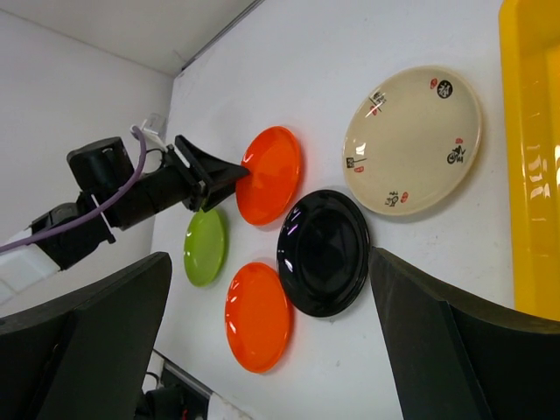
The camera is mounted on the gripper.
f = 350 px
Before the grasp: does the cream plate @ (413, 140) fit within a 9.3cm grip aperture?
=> no
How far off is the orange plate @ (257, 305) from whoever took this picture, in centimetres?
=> approx. 49.8cm
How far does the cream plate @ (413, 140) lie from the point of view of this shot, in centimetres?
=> approx. 35.0cm
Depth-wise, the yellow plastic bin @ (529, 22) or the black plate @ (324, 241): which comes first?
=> the yellow plastic bin
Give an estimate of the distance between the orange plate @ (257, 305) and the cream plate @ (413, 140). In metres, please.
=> approx. 0.306m
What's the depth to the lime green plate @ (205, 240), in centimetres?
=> approx. 65.4cm
